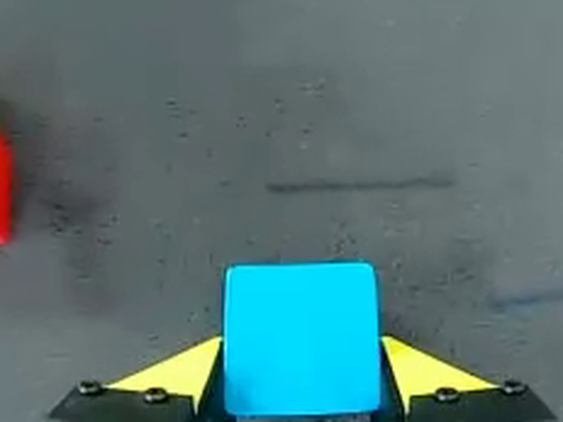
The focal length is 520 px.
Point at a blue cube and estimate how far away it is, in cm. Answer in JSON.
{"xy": [300, 323], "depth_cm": 9.6}
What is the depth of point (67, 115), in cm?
14.4
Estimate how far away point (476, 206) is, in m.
0.14
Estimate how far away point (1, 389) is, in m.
0.11
